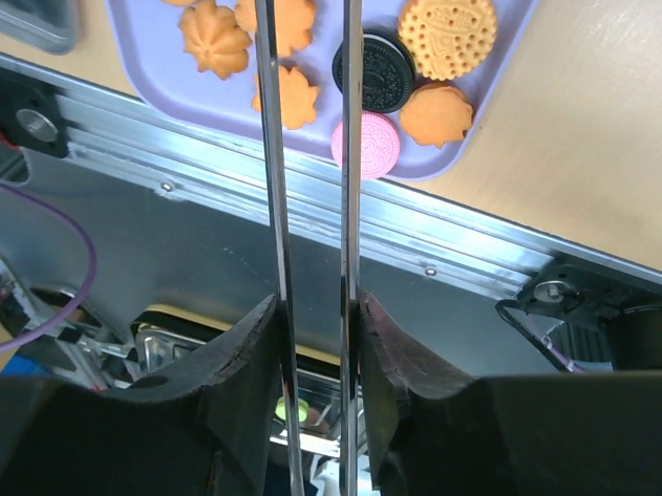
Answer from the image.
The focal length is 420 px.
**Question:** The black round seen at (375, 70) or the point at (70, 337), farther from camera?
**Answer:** point at (70, 337)

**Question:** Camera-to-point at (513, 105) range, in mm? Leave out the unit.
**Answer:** 235

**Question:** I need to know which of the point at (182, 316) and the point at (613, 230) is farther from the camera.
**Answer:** point at (182, 316)

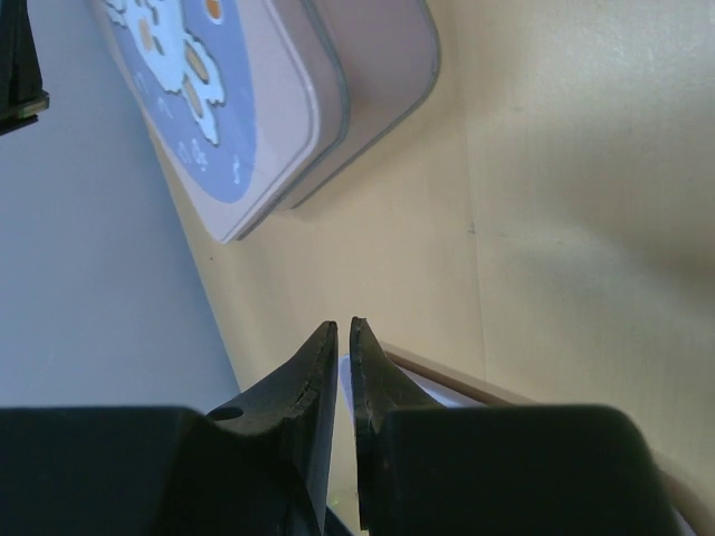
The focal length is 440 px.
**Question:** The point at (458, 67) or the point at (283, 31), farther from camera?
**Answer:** point at (458, 67)

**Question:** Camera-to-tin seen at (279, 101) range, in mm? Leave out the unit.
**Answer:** 137

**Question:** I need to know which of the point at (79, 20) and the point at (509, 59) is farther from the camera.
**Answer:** point at (79, 20)

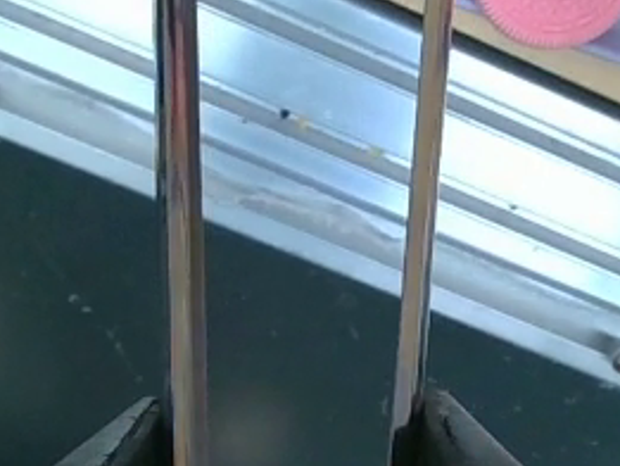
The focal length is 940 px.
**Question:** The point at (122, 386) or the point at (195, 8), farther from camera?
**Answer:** point at (122, 386)

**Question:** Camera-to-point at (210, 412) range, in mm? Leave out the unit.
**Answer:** 362

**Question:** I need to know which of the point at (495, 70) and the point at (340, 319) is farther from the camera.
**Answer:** point at (340, 319)

